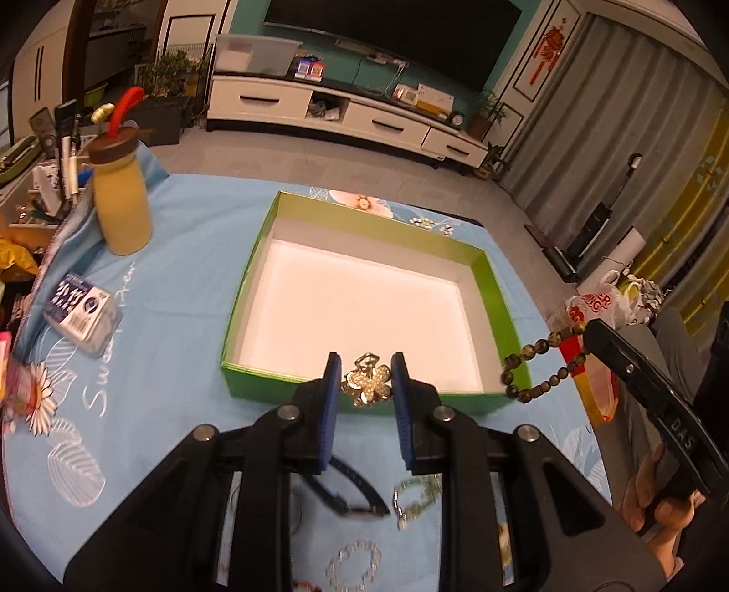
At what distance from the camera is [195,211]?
1.046 ft

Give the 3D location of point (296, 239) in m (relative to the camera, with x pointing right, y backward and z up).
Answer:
(-0.083, -0.334, 0.061)

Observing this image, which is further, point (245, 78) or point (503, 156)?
point (503, 156)

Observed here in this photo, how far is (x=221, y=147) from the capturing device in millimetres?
1250

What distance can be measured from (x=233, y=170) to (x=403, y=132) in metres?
1.140

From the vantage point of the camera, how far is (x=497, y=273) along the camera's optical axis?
47.6 centimetres

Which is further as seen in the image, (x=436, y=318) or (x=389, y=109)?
(x=389, y=109)

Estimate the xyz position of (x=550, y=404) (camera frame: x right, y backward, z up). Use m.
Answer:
(0.273, -0.320, -0.170)

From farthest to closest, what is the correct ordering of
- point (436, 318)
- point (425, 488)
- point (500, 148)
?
point (500, 148)
point (436, 318)
point (425, 488)

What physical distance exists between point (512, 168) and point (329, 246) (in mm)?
2721

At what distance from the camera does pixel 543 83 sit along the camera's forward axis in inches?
64.10

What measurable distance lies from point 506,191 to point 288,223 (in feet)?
9.046

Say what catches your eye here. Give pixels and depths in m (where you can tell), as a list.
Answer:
- small printed packet (82,312)
- beads (538,359)
- dark strap (351,491): 0.188 m
- gold flower brooch (368,385): 0.117 m
- pearl ring (356,563)
- green box (255,254): 0.228 m

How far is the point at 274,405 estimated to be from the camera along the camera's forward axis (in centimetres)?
21.6

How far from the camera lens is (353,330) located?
0.961ft

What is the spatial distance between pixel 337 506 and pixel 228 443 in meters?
0.173

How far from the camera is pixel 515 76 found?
1.608 metres

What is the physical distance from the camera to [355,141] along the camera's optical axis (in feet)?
5.617
